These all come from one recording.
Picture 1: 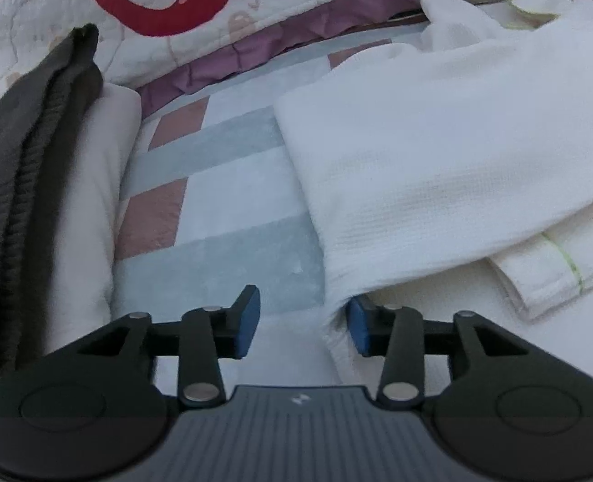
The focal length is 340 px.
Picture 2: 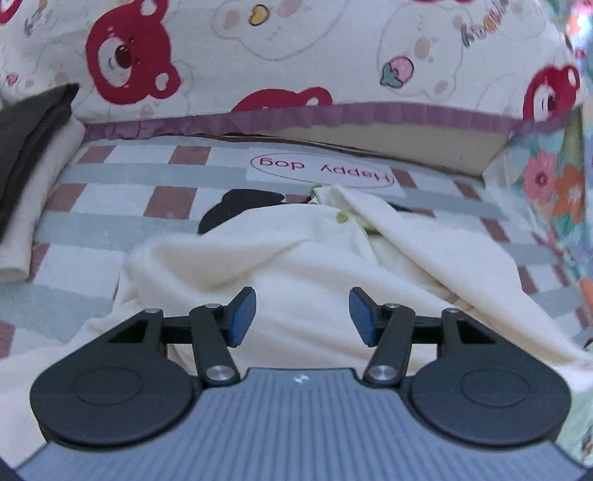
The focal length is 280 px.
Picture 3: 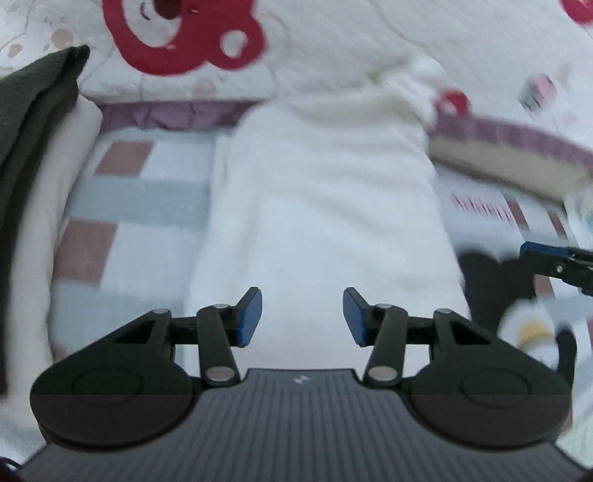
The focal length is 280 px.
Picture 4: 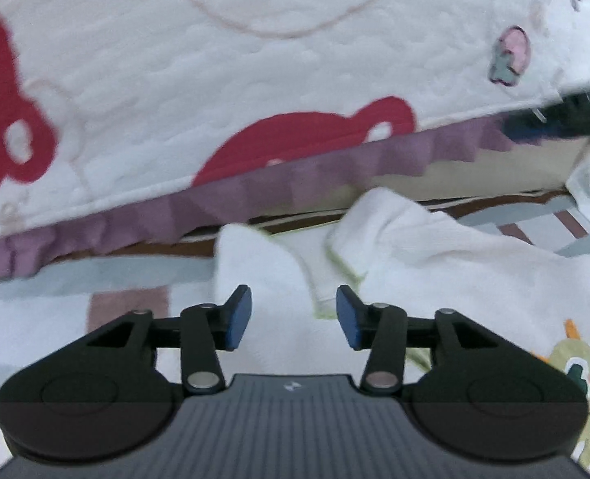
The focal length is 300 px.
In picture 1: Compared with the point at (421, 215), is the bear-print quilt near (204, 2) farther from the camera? yes
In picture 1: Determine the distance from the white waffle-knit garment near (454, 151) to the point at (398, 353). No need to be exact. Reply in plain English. About 123mm.
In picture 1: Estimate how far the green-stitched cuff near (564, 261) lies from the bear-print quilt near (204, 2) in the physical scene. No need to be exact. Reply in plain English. Looks like 436mm.
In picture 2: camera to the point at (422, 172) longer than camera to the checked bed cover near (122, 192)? yes
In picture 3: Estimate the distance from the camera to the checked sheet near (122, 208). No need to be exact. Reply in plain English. Looks like 232mm.
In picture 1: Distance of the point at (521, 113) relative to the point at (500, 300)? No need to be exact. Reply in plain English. It comes to 115mm.
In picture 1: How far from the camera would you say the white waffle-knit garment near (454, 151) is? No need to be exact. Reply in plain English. 158mm, roughly.
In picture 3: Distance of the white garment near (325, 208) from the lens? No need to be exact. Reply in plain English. Looks like 231mm.
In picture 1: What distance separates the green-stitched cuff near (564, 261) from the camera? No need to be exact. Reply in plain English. Around 121mm.
